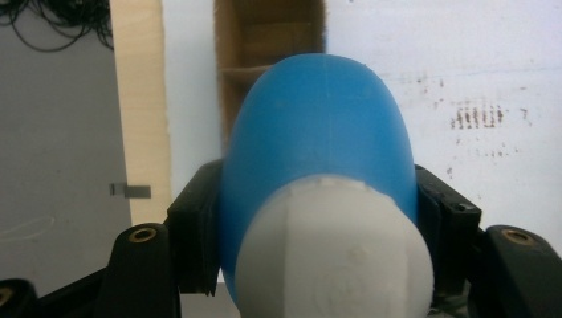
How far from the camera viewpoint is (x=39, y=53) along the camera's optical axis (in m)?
1.120

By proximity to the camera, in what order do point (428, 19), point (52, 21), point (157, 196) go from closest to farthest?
point (428, 19)
point (157, 196)
point (52, 21)

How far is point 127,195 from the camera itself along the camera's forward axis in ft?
1.516

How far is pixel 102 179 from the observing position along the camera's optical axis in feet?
3.741

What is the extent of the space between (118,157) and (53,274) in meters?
0.583

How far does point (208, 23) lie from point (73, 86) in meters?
1.004

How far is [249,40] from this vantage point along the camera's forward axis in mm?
407

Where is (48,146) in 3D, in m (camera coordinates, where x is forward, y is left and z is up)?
(1.144, 0.934, 0.052)

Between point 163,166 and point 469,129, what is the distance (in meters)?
0.460

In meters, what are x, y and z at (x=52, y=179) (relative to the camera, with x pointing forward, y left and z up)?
(1.153, 0.926, -0.082)

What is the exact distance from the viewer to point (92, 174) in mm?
1141

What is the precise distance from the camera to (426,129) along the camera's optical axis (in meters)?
0.414

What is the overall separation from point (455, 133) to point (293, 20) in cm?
28.1

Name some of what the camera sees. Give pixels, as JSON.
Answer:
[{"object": "bottle", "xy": [317, 145]}]

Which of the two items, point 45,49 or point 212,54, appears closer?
point 212,54

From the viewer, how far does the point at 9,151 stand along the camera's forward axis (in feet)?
3.776

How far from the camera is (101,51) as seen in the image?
110.4cm
